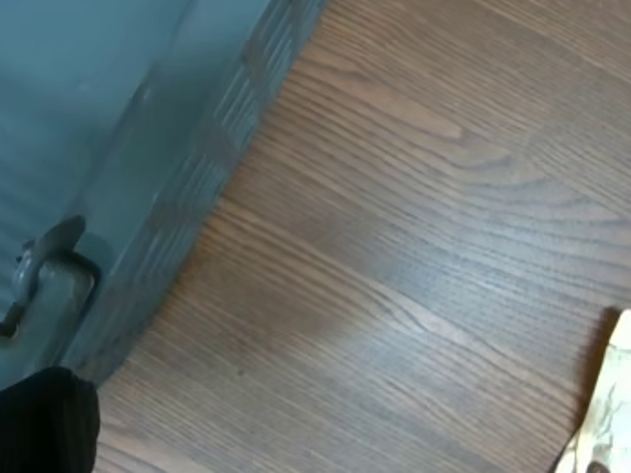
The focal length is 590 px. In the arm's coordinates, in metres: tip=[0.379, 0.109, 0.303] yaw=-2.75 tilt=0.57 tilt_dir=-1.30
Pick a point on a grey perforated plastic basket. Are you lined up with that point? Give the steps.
Grey perforated plastic basket: pixel (51, 13)
Where the gripper would land: (334, 292)
Error right in the image ≈ -0.196 m
Error up in the image ≈ 0.188 m
Image right, in the arm's axes = (cos(yaw), sin(yaw)) = (cos(-2.75), sin(-2.75)) = (-0.924, -0.382)
Image up, in the arm's axes = (-sin(yaw), cos(yaw)) = (0.382, -0.924)
Move = error right · image right + error up · image up = -0.196 · (-0.924, -0.382) + 0.188 · (0.382, -0.924) = (0.253, -0.099) m
Goal = tip + move = (0.379, 0.109) + (0.253, -0.099) = (0.632, 0.010) m
Distance to move = √(0.253² + (-0.099)²) = 0.272 m
Lined up (within 0.02 m)? 0.272 ≥ 0.02, so no
